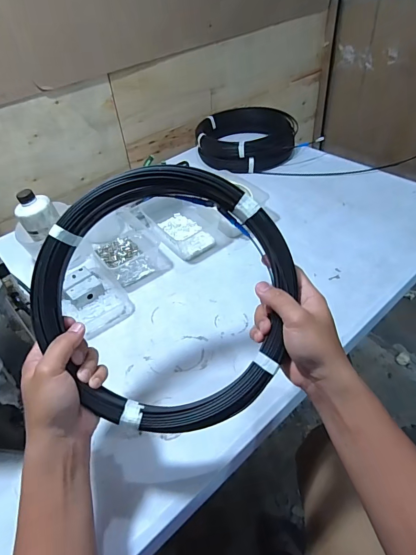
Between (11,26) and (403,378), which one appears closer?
(11,26)

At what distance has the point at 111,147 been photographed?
1072 mm

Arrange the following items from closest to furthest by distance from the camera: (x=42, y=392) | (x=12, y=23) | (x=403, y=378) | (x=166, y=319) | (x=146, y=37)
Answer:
(x=42, y=392) < (x=166, y=319) < (x=12, y=23) < (x=146, y=37) < (x=403, y=378)

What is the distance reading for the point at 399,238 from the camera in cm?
74.5

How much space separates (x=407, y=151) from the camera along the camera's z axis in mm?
1416

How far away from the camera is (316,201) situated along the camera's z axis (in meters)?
0.872

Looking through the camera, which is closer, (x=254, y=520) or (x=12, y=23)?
(x=12, y=23)

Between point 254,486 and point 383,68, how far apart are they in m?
1.493

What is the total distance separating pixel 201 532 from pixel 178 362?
68.9 centimetres

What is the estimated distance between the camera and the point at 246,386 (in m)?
0.385

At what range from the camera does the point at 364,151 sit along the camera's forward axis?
1.545 metres

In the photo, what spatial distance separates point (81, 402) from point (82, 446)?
0.042 meters

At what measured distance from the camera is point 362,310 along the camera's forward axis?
24.46 inches

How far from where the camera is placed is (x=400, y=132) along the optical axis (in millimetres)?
1400

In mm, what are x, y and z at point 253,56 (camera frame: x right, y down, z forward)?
(158, -776, 1244)

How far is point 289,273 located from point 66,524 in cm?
32.0

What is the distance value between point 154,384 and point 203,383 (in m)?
0.077

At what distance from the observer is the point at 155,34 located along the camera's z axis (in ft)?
3.234

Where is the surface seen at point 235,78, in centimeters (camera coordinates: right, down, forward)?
(9.4, -69.5, 123.8)

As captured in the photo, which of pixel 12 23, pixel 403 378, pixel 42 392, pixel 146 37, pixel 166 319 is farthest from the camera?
pixel 403 378

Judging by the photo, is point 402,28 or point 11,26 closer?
point 11,26

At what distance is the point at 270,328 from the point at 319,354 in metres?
0.061

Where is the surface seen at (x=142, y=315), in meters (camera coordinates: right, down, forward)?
(-0.122, 0.070, 0.662)
